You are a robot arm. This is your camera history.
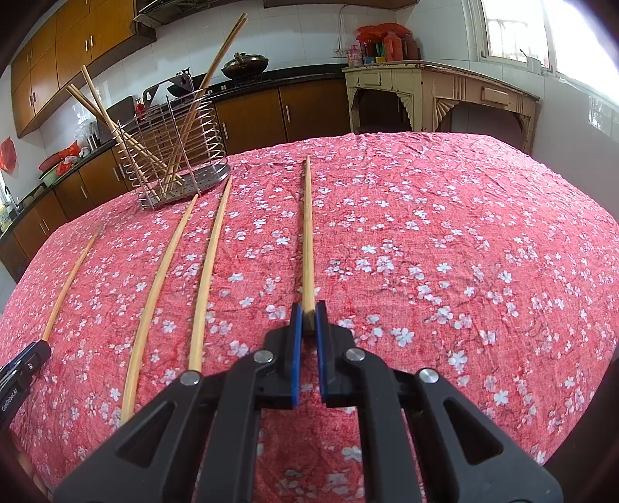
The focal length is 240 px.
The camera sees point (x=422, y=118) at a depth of twenty-four inches.
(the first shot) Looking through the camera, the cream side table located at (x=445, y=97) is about twenty-two inches away.
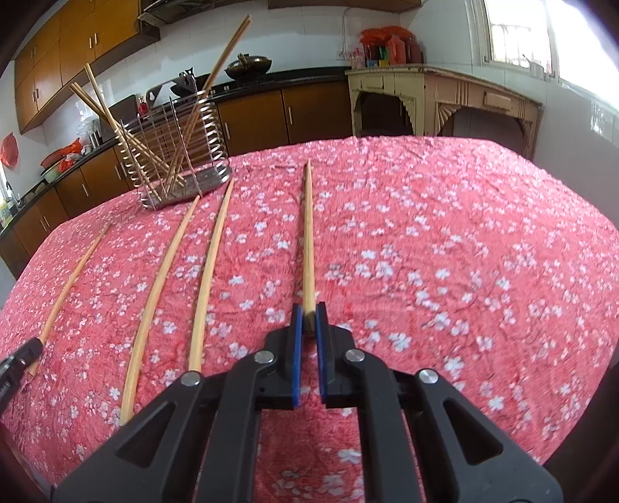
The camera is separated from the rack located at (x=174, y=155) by ten inches.
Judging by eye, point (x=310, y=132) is fifty-two inches from the camera.
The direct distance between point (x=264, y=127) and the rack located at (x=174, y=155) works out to forty-six inches.
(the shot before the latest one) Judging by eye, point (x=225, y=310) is six inches from the camera.
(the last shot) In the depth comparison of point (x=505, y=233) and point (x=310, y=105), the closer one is point (x=505, y=233).
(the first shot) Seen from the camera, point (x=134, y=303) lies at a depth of six inches.
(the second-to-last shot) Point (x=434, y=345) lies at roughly four inches from the camera.
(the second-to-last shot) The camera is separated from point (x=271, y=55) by fifty-three inches.
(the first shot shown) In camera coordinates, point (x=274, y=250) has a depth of seven inches.
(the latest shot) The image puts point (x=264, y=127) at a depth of forty-nine inches.
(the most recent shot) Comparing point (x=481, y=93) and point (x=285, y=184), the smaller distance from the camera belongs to point (x=285, y=184).
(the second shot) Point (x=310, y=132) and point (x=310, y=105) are seven inches apart.
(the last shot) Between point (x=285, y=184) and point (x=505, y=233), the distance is ten inches.
